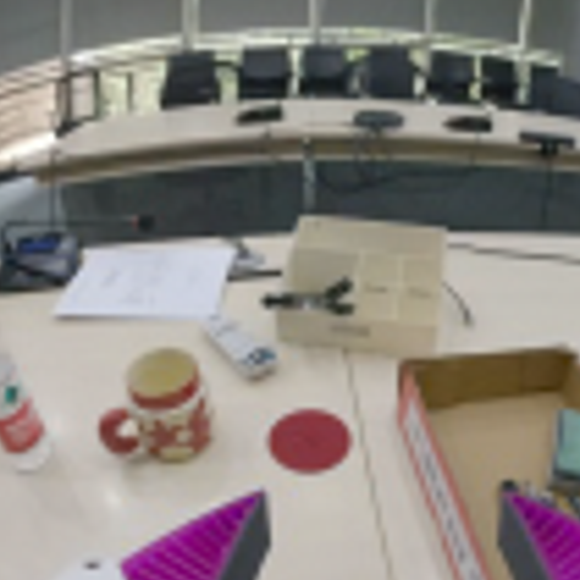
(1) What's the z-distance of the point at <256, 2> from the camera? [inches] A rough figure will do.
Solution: Roughly 176 in
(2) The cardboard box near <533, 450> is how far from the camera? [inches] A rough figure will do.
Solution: Roughly 18 in
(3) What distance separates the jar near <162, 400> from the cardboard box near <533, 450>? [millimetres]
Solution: Roughly 394 mm
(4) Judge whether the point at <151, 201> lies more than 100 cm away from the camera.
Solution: Yes
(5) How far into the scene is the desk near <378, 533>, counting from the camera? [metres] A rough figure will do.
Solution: Roughly 0.40 m
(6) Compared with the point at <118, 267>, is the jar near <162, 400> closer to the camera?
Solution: Yes
